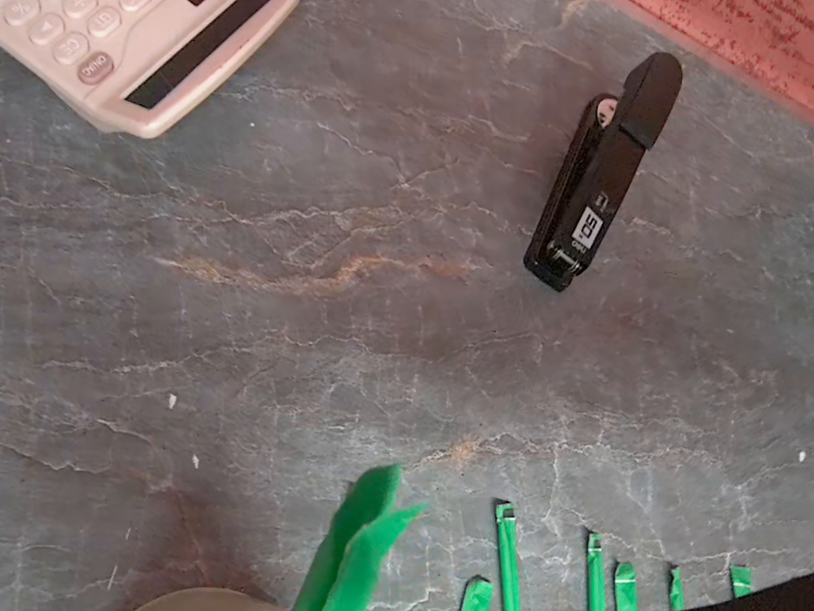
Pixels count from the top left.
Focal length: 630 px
Judging from the image, the black stapler at pixel [618, 126] is about 15.2 cm long.
From the viewpoint of this photo, the black stapler at pixel [618, 126] is 38.1 cm away.
